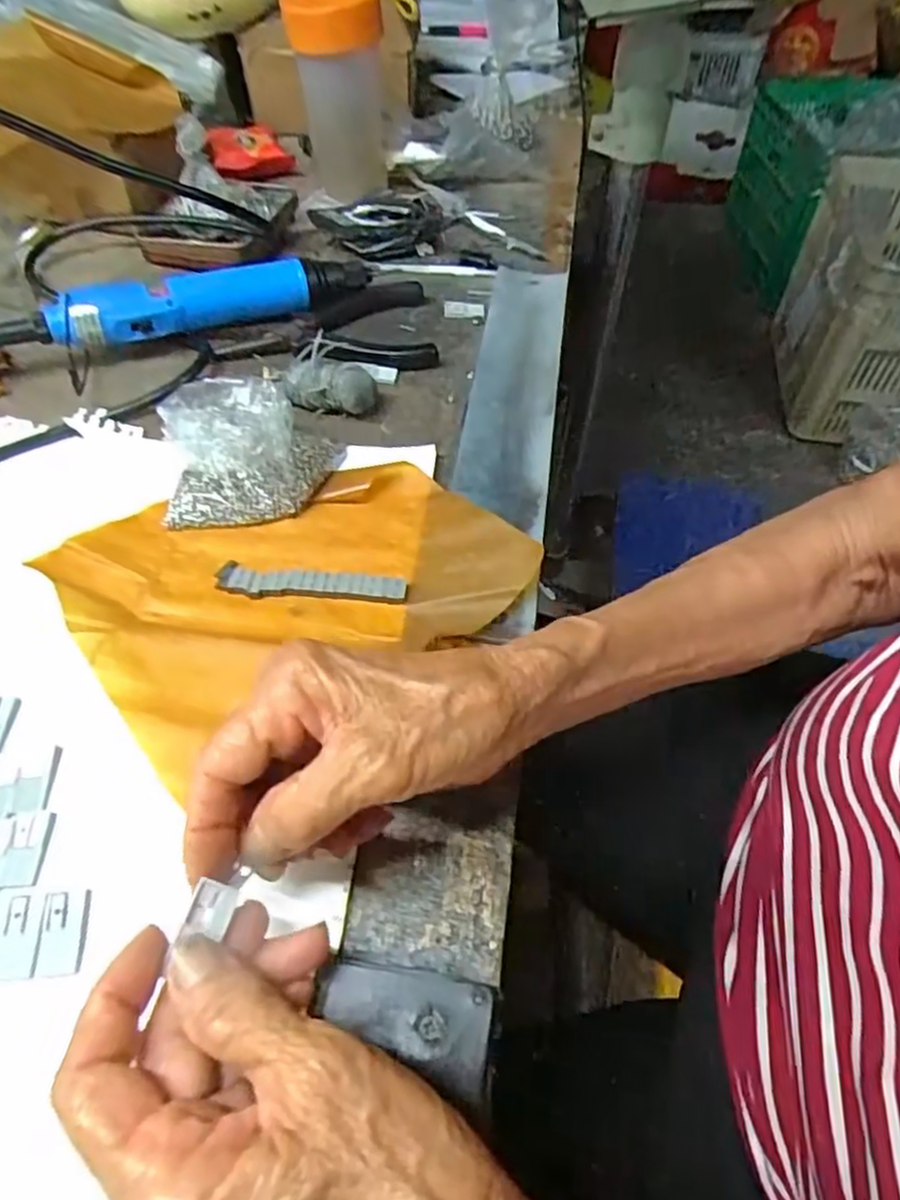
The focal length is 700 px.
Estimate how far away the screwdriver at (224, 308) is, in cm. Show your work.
Edges: (45, 324), (367, 278)
True span across the line of sight ≈ 21.6 cm
Span in pixels = sqrt((367 - 45)^2 + (324 - 278)^2) = 325 px
Depth = focal length * true span / span in pixels = 700 * 21.6 / 325 = 46.5 cm
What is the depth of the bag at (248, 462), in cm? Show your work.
Edges: (176, 451), (338, 452)
True span across the line of sight ≈ 8.6 cm
Span in pixels = sqrt((338 - 176)^2 + (452 - 451)^2) = 162 px
Depth = focal length * true span / span in pixels = 700 * 8.6 / 162 = 37.2 cm
